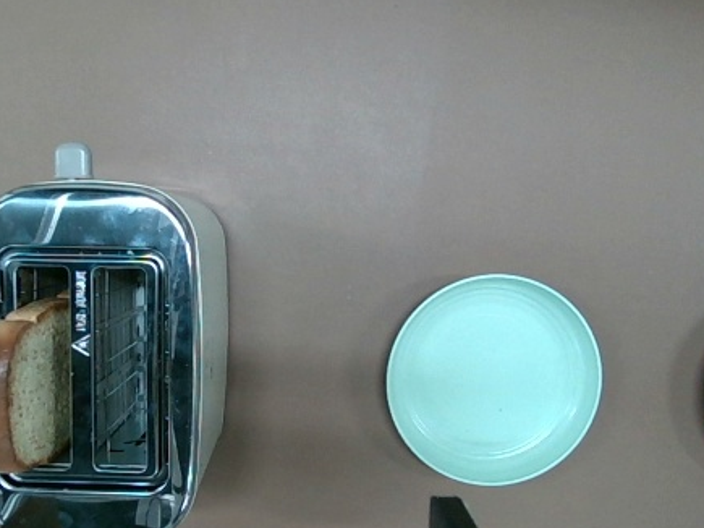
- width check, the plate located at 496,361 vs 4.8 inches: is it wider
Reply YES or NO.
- YES
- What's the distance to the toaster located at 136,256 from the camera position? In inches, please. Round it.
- 16 inches
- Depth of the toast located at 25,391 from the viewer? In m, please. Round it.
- 0.39 meters
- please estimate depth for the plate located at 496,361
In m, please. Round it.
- 0.59 meters
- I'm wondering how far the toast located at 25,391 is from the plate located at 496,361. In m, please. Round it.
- 0.41 meters
